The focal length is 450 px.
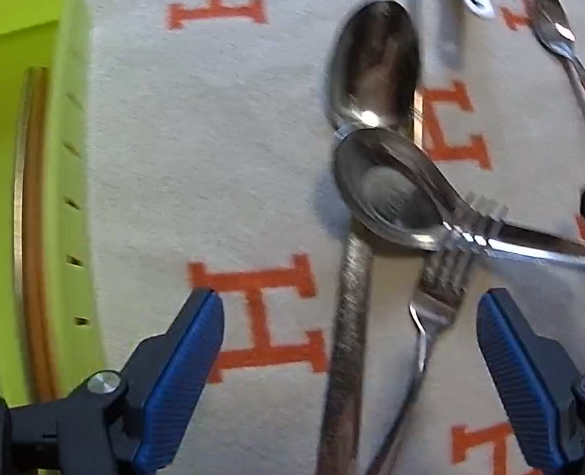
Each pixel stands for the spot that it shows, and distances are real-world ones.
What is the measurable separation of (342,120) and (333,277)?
6.3cm

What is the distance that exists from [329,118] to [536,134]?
103 millimetres

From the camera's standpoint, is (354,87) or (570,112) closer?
(354,87)

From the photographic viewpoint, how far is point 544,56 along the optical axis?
20.0cm

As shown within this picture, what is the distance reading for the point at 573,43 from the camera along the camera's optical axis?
0.651ft

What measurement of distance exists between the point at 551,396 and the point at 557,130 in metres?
0.17

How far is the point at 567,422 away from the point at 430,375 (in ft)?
0.33

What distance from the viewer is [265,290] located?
16.6cm

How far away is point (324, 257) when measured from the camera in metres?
0.17

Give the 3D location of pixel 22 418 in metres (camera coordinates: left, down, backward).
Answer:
(0.055, 0.038, -0.073)

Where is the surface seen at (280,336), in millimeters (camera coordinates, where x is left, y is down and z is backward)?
(5, 37, -163)

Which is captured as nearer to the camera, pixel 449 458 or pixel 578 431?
pixel 578 431

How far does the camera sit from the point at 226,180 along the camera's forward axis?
173 mm

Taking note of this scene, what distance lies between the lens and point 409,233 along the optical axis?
0.535 ft

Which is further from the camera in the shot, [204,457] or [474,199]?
[474,199]

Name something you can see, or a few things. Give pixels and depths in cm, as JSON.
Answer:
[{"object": "big spoon", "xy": [372, 68], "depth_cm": 16.9}, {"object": "cloth", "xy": [217, 154], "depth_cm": 17.4}, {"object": "fork", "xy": [423, 329], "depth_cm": 16.8}]

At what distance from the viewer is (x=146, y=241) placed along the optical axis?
16.6 cm

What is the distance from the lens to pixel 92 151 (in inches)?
6.69
